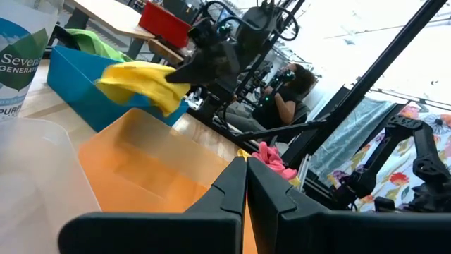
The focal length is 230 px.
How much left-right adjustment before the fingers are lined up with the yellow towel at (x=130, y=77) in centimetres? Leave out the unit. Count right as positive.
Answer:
-18.1
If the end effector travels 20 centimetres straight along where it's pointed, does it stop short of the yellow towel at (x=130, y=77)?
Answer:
Yes.
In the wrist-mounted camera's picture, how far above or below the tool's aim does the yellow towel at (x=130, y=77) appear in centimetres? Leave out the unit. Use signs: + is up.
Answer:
0.3
